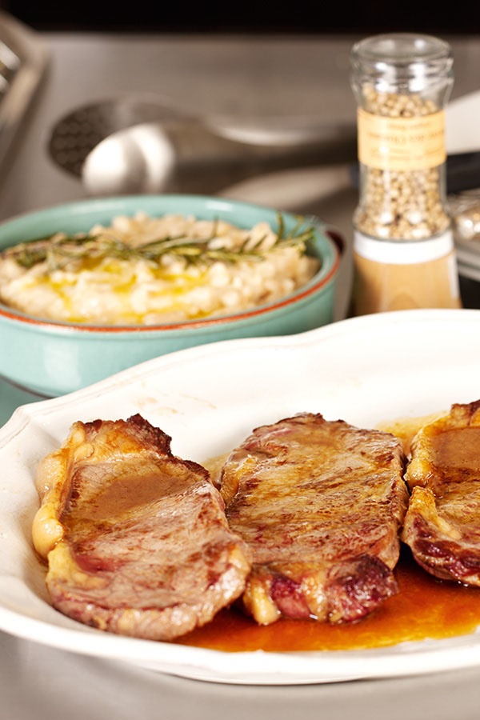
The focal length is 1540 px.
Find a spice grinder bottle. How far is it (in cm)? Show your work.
Position in the image: (403, 174)
Edges: (401, 33), (403, 309)
Size in pixels = √((403 − 401)² + (309 − 33)²) = 276 px
Physical size ≈ 12.8 cm
Distance = focal length × physical size / size in pixels = 1540 × 12.8 / 276 = 71.4 cm
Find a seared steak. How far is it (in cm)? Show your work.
Position in the image: (134, 534)
Edges: (66, 441), (203, 623)
Size in pixels = √((203 − 66)² + (623 − 441)²) = 228 px
Physical size ≈ 8.3 cm
Distance = focal length × physical size / size in pixels = 1540 × 8.3 / 228 = 56.1 cm
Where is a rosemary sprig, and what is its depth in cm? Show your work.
Position in the image: (152, 249)
Edges: (3, 254), (310, 239)
Size in pixels = √((310 − 3)² + (254 − 239)²) = 307 px
Physical size ≈ 14.8 cm
Distance = focal length × physical size / size in pixels = 1540 × 14.8 / 307 = 74.2 cm
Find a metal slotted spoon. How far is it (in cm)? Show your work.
Position in the image: (171, 149)
Edges: (49, 144), (351, 156)
Size in pixels = √((351 − 49)² + (156 − 144)²) = 302 px
Physical size ≈ 18.8 cm
Distance = focal length × physical size / size in pixels = 1540 × 18.8 / 302 = 95.9 cm
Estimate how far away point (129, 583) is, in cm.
54.2
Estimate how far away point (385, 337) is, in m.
0.68
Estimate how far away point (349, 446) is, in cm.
61.6
